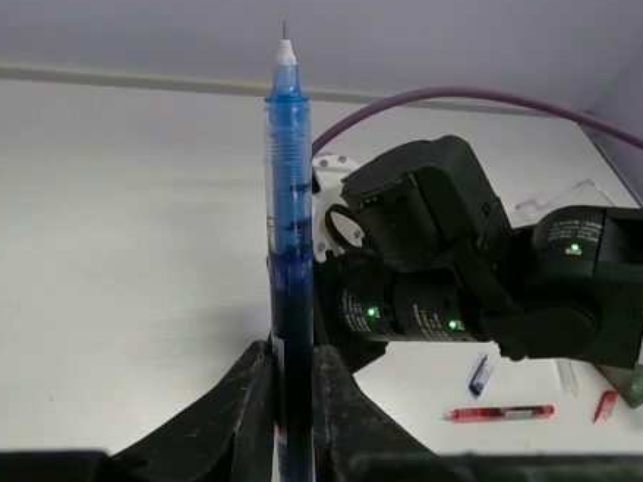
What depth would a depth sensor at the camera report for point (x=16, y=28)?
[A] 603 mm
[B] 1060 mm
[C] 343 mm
[A] 603 mm
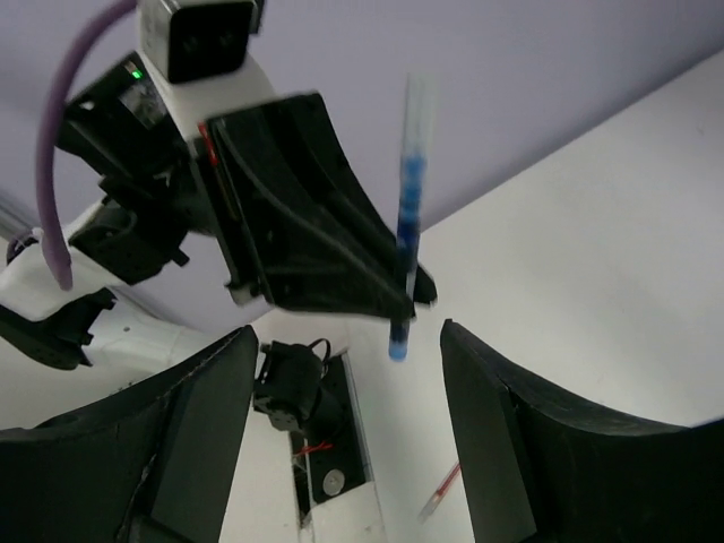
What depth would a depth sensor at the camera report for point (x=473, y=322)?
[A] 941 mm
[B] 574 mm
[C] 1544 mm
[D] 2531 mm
[B] 574 mm
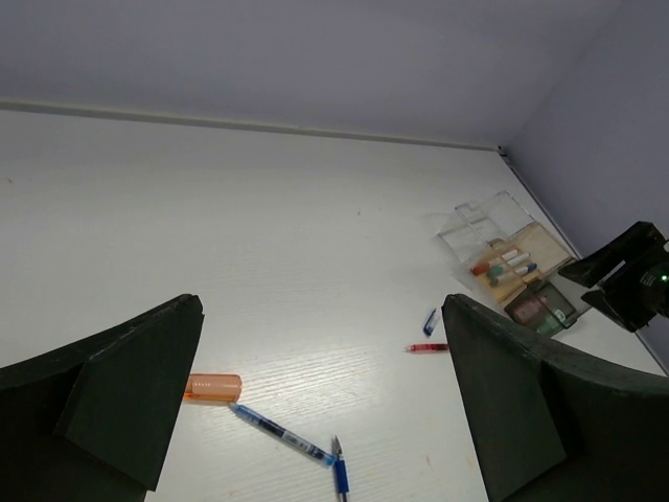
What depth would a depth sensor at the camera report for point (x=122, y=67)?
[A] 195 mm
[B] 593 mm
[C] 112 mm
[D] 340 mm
[B] 593 mm
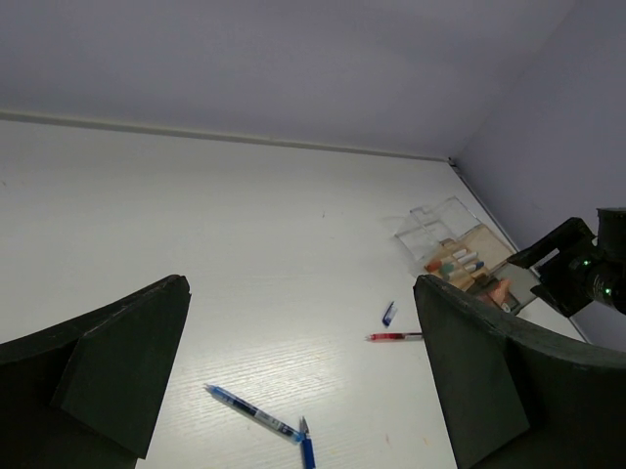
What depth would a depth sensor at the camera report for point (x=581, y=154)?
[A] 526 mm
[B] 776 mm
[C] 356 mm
[B] 776 mm
